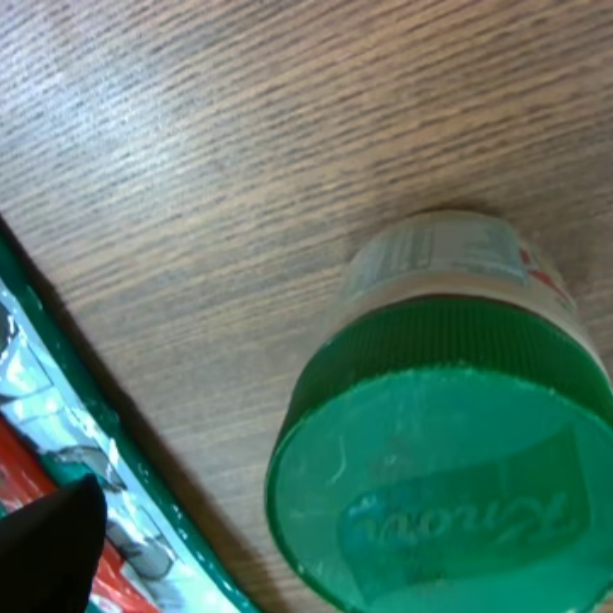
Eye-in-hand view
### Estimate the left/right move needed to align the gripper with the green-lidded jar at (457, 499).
0.014 meters to the right

